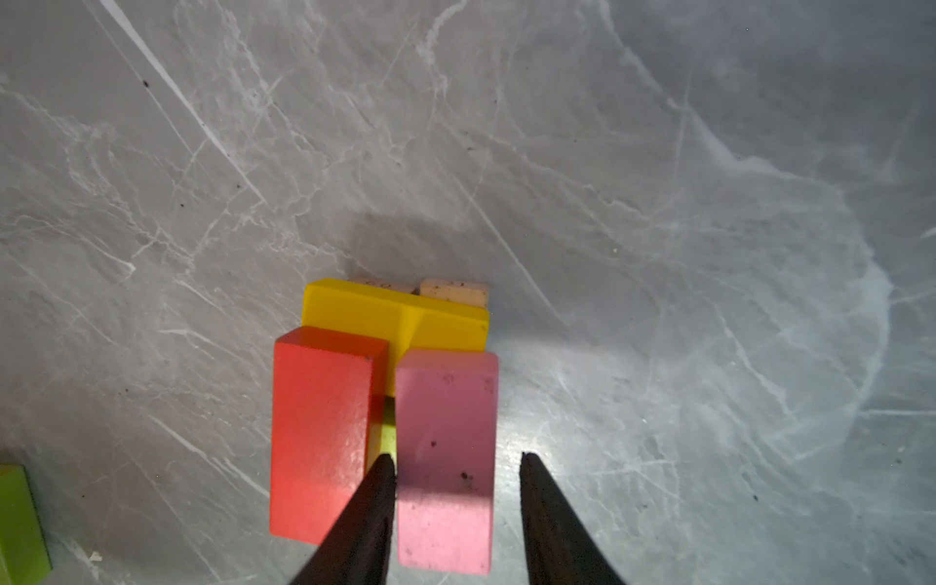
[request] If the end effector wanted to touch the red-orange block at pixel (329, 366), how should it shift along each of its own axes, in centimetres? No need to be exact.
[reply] 3 centimetres to the left, then 3 centimetres up, then 1 centimetre forward
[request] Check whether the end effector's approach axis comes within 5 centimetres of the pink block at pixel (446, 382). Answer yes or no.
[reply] yes
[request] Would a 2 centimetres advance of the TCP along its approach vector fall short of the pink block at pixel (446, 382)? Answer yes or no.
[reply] no
